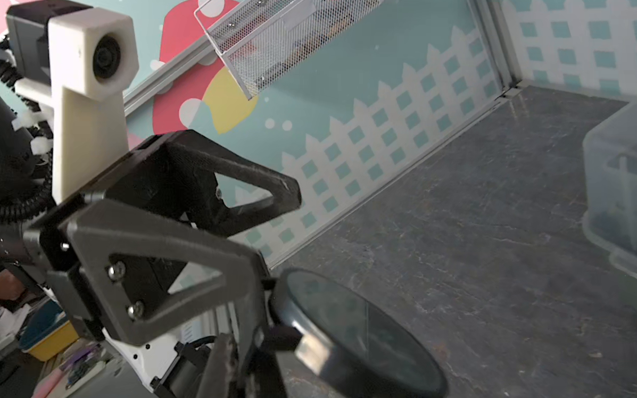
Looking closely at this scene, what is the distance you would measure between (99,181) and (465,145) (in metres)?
0.72

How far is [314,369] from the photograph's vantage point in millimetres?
81

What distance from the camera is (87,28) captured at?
121 millimetres

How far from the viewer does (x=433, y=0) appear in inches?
29.58

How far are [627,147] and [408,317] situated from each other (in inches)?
12.53

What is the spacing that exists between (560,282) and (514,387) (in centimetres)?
13.5

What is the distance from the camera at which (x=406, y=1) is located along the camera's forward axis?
730 millimetres

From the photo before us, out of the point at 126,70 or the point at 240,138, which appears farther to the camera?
the point at 240,138

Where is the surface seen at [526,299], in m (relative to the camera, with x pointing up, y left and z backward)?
(-0.108, -0.238, -0.516)

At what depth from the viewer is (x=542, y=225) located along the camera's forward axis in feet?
1.89

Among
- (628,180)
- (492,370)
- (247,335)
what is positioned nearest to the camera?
(247,335)

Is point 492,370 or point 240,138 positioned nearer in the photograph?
point 492,370

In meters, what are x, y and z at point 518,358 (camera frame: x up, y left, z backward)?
(-0.159, -0.207, -0.474)

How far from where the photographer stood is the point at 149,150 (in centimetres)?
18.2

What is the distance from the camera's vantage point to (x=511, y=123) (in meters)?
0.75

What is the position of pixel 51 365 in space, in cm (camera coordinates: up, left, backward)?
(-41.4, 70.1, -85.3)

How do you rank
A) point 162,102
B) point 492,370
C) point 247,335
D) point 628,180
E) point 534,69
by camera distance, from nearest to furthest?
1. point 247,335
2. point 628,180
3. point 492,370
4. point 162,102
5. point 534,69

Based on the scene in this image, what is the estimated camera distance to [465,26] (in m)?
0.80

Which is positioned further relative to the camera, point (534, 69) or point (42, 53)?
point (534, 69)

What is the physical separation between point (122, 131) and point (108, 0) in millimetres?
521

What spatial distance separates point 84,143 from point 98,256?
0.05 m

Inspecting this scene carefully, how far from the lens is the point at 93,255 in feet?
0.46

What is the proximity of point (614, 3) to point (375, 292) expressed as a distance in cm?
53.6
